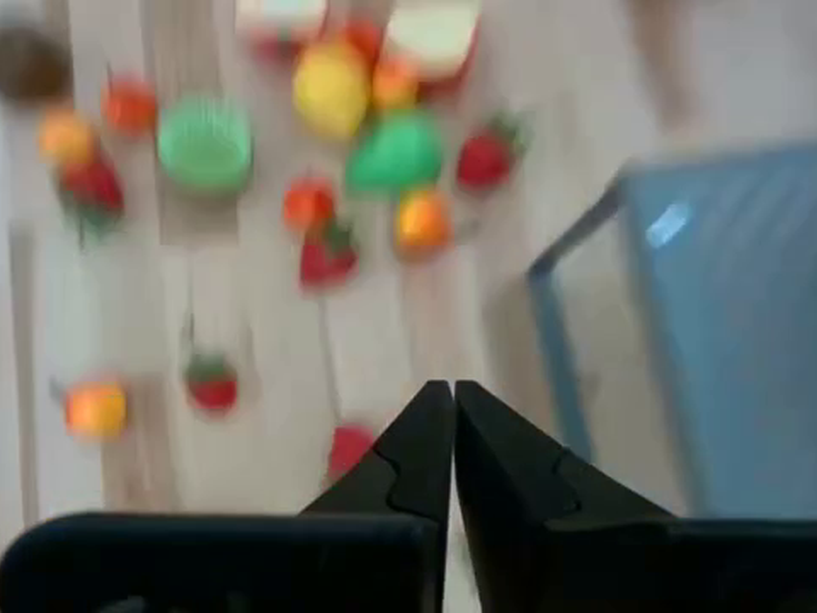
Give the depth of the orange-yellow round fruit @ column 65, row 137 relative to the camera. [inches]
approximately 12.0 inches
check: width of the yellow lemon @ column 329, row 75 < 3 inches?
yes
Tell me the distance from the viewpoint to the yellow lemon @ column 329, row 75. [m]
approximately 0.306 metres
